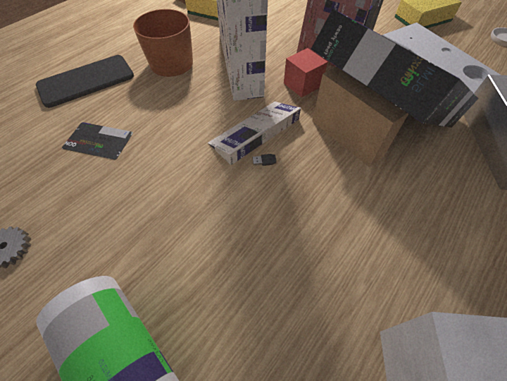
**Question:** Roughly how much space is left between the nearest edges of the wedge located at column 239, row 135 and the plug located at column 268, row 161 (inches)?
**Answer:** 0.5

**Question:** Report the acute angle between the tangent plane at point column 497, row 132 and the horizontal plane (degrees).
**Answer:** 90

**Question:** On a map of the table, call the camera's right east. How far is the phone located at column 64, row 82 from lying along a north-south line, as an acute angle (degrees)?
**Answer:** 57

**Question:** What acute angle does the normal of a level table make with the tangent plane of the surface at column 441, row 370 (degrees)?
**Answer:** 0

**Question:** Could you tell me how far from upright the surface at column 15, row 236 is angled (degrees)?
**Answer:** 90

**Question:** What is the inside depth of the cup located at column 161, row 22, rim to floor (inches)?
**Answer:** 2.7

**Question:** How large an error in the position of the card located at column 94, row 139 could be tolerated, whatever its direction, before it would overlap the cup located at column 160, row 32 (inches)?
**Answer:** 5.2

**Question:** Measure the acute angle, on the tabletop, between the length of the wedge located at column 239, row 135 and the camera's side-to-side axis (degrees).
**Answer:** 41

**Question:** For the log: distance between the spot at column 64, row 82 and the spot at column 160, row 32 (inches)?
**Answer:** 7.2

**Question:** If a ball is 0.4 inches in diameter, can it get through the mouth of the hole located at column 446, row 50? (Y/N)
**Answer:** Y.

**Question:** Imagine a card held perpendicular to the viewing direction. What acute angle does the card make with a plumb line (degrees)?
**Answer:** 57

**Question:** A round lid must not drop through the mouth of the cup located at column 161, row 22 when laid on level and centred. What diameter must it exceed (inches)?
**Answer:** 3.3

